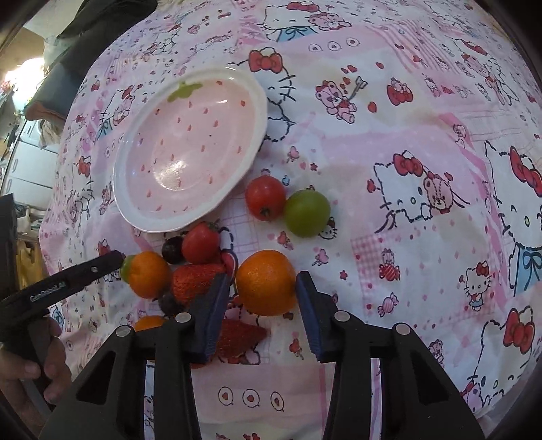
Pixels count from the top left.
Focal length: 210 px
the empty pink strawberry-print plate at column 135, row 206 z-depth (cm) = 19.6
depth to the green fruit at column 307, row 212 (cm) = 13.1
distance camera to the Hello Kitty bedspread at column 389, row 142 (cm) = 13.0
the red tomato at column 265, row 198 depth (cm) = 14.0
camera depth of the spot at pixel column 199, row 78 (cm) = 19.9
the strawberry at column 192, row 280 z-depth (cm) = 14.5
